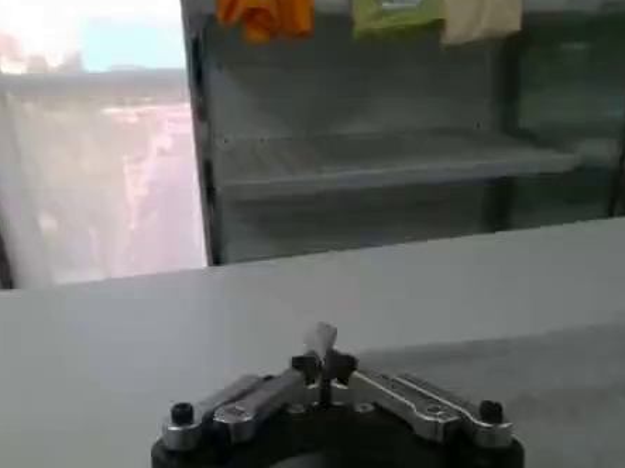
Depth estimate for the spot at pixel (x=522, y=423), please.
Roughly 0.9 feet.
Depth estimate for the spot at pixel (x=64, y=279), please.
Roughly 5.2 feet.
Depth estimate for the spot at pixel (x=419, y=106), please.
Roughly 4.7 feet.
